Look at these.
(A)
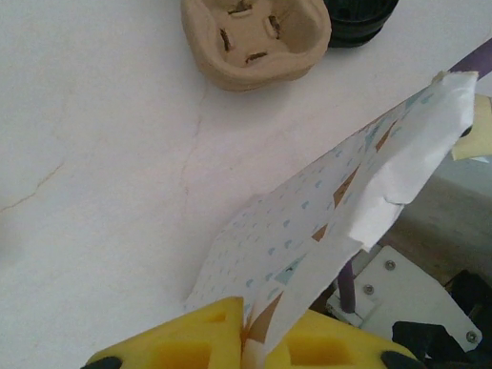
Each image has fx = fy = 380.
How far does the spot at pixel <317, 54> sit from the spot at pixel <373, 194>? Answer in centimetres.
Just about 23.9 centimetres.

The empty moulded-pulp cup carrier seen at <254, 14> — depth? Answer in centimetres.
Somewhere near 32.2 centimetres.

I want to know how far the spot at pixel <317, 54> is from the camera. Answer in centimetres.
The depth is 28.6 centimetres.

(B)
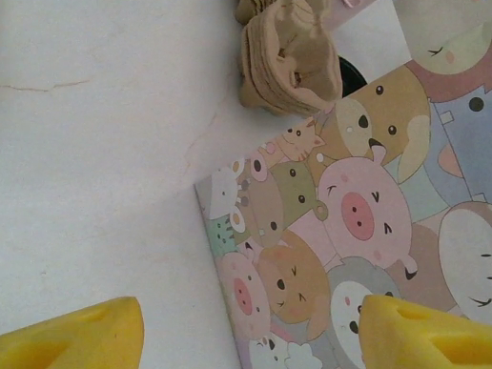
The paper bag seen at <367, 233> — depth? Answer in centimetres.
Estimated at 20.1 centimetres.

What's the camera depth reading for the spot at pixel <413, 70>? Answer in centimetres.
Around 17.1 centimetres.

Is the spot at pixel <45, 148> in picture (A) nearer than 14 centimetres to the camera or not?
no

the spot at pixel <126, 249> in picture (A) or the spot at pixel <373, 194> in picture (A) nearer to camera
Closer: the spot at pixel <373, 194> in picture (A)

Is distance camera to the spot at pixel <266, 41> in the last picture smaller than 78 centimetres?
yes

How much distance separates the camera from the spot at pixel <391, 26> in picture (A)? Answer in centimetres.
Estimated at 37.9 centimetres.

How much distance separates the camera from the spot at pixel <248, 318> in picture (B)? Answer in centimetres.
Close to 29.0 centimetres.

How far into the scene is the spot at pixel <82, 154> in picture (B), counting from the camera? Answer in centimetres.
Close to 27.8 centimetres.

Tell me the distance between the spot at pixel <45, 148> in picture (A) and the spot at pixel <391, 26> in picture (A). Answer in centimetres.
roughly 35.1 centimetres

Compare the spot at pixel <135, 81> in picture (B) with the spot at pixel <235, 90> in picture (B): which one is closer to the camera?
The spot at pixel <135, 81> in picture (B) sits closer.

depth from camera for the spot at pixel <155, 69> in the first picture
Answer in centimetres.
Approximately 33.7 centimetres.

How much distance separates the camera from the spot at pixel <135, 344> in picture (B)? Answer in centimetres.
The spot at pixel <135, 344> in picture (B) sits about 9.1 centimetres away.

